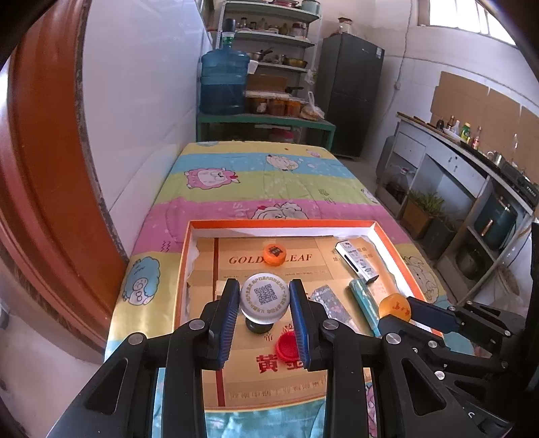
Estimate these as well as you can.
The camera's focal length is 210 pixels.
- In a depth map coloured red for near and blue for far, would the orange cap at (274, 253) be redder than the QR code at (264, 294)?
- no
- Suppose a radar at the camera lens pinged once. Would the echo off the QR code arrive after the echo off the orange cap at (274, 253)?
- no
